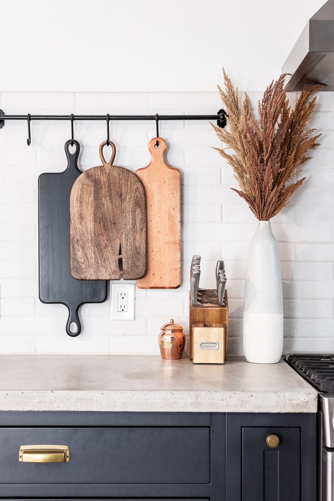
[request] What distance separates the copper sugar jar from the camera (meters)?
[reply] 1.85
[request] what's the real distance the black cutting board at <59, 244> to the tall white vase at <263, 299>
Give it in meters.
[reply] 0.61
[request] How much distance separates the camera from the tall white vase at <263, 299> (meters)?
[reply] 1.81
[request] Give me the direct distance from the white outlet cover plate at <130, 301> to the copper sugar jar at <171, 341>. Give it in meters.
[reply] 0.19
